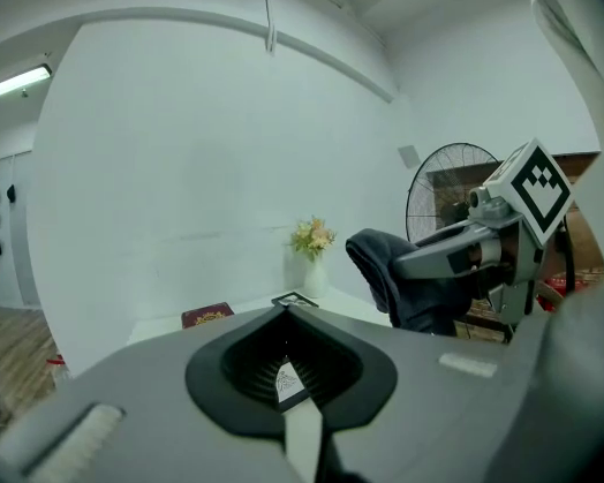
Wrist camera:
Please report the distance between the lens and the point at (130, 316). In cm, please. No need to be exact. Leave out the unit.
42

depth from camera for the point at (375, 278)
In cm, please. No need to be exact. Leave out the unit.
18

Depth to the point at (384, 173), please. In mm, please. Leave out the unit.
1205

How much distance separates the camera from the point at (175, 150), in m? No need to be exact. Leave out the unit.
0.46

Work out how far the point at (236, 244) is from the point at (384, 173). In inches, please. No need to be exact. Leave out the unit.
46

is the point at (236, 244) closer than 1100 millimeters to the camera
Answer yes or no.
yes

